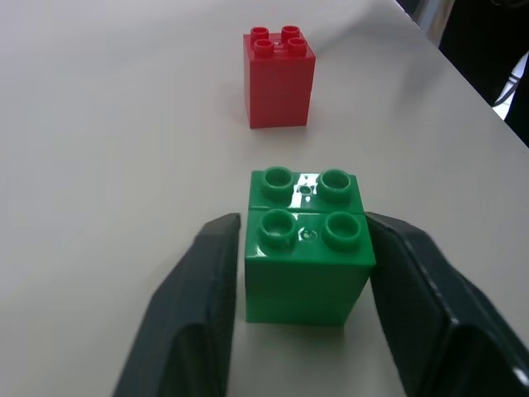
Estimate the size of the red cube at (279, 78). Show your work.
Actual size ~ 4.8 cm
Edge pixels: (279, 33), (280, 126)
Apparent size = sqrt((280 - 279)**2 + (126 - 33)**2) = 93 px
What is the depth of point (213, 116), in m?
0.174
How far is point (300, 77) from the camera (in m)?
0.158
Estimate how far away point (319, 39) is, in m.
0.249
